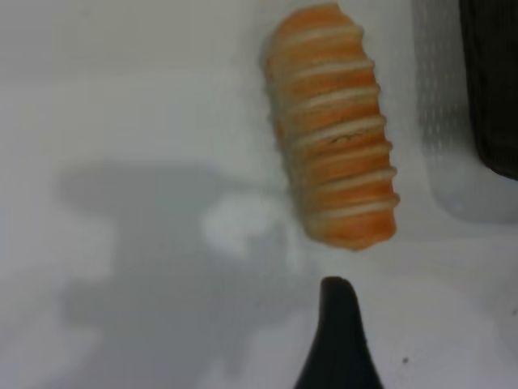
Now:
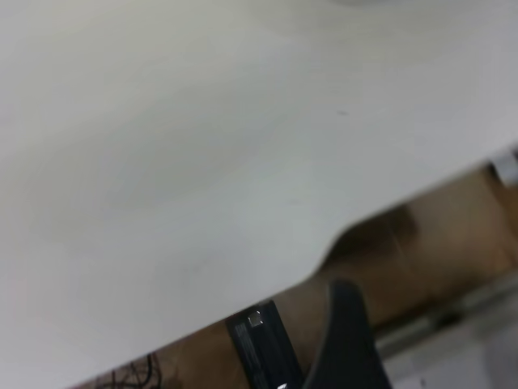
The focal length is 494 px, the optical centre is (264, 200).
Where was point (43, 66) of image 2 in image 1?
[29, 196]
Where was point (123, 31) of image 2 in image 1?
[160, 173]
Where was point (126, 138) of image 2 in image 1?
[121, 332]
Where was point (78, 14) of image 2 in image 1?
[101, 130]
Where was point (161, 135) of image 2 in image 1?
[170, 338]
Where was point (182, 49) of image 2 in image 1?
[232, 220]
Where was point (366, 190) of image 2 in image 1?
out of view
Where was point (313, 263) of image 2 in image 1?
out of view
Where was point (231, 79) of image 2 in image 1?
[283, 280]
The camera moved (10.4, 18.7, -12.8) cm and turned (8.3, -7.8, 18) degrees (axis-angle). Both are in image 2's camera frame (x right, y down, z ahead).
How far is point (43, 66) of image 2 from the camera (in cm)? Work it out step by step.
Match in image 1: (29, 196)
Lens distortion: small
With the camera's turn undone = (29, 196) rotated by (-8.3, 7.8, -18) degrees = (123, 326)
Parallax in y = 326 − 66 = 260 px
Pixels from centre = 326 − 200 = 126 px
Depth = (focal length × move down − pixels from centre × move ahead) / parallax = (494 × 18.7 − 126 × (-12.8)) / 260 = (9237.8 − (-1612.8)) / 260 = 10850.6 / 260 = 41.7 cm
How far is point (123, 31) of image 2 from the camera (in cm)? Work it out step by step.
Match in image 1: (160, 173)
Lens distortion: small
With the camera's turn undone = (160, 173) rotated by (-8.3, 7.8, -18) degrees = (235, 266)
Parallax in y = 266 − 31 = 235 px
Pixels from centre = 266 − 200 = 66 px
Depth = (focal length × move down − pixels from centre × move ahead) / parallax = (494 × 18.7 − 66 × (-12.8)) / 235 = (9237.8 − (-844.8)) / 235 = 10082.6 / 235 = 42.9 cm
